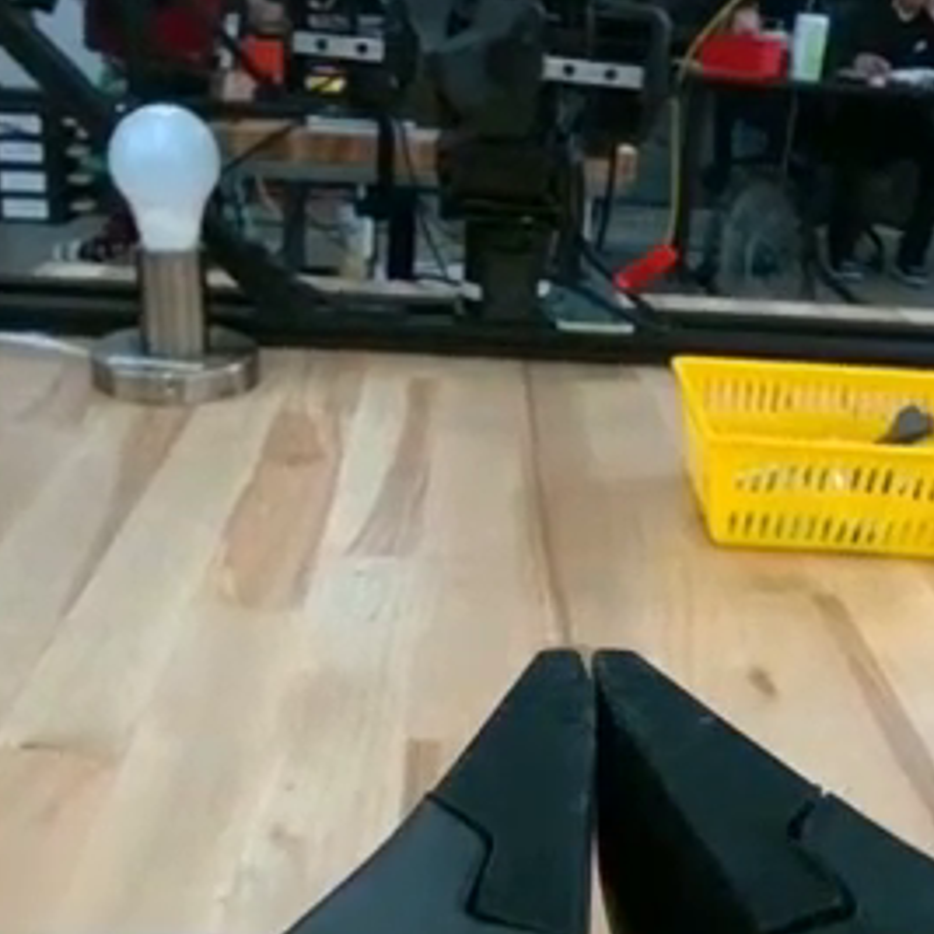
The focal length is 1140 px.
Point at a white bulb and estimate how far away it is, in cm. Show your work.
Location: (162, 138)
Opposite edges: (164, 106), (164, 250)
Apparent size = 250 − 106 = 144 px
Actual size ≈ 7.5 cm
Depth = focal length × actual size ÷ apparent size = 1140 × 7.5 ÷ 144 = 59.4 cm
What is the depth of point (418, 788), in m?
0.350
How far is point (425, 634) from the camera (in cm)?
43.1
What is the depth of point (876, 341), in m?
0.784
